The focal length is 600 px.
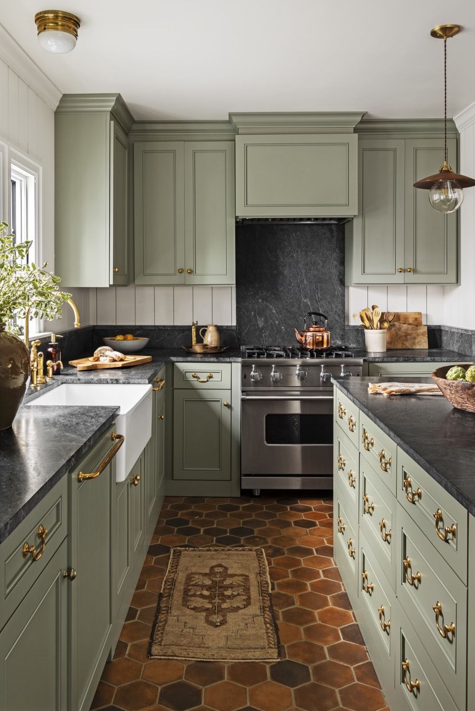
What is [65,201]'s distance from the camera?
148 inches

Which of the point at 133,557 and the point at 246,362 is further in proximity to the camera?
the point at 246,362

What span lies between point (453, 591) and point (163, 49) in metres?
2.74

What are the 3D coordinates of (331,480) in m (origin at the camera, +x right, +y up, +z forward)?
(0.63, -0.83, 4.00)

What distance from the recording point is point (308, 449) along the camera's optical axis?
13.0ft

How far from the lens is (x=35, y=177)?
3.46 m

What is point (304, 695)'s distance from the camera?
2041 millimetres

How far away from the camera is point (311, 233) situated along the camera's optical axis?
4.55 metres

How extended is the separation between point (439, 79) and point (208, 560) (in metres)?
2.89

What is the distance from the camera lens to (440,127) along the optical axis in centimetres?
416

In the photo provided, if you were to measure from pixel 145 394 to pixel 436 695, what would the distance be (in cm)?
162

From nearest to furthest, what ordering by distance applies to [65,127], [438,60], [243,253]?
[438,60]
[65,127]
[243,253]

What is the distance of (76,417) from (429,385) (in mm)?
1464

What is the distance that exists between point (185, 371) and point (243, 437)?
1.89 ft

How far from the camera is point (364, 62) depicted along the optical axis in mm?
3133

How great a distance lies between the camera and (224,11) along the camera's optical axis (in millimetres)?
2583

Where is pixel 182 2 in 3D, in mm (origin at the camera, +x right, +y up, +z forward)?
(-229, 1471, 2507)

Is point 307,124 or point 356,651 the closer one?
point 356,651

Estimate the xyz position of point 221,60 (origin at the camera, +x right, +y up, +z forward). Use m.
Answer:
(-0.08, 1.52, 3.10)

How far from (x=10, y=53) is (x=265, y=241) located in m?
2.19

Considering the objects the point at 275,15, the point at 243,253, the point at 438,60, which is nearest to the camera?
the point at 275,15

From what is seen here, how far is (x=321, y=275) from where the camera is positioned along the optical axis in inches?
180

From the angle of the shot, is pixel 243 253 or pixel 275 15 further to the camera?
pixel 243 253
